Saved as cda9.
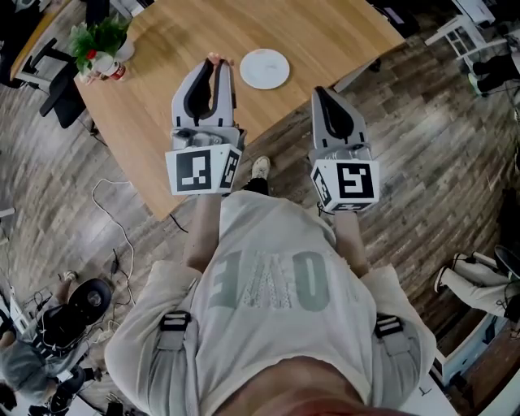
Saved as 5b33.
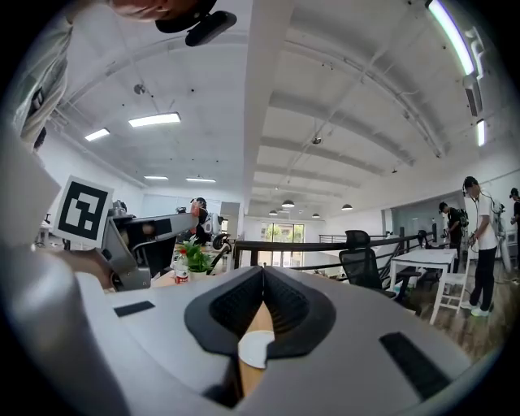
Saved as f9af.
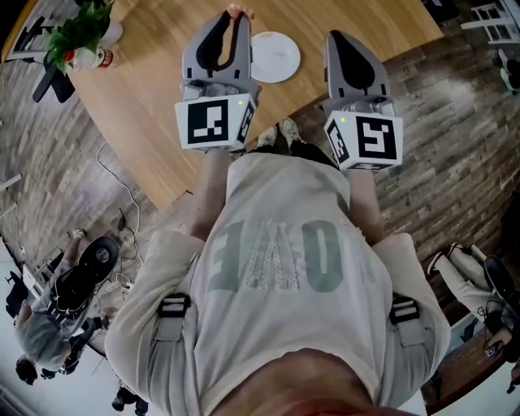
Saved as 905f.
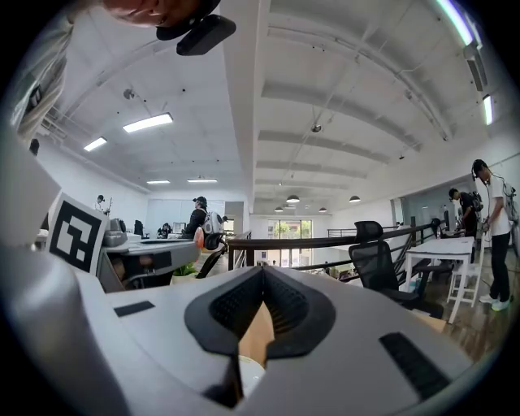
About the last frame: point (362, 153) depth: 3.39 metres.
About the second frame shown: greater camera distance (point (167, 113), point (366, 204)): Point (366, 204).
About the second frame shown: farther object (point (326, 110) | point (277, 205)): Point (277, 205).
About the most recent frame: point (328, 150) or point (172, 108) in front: Point (172, 108).
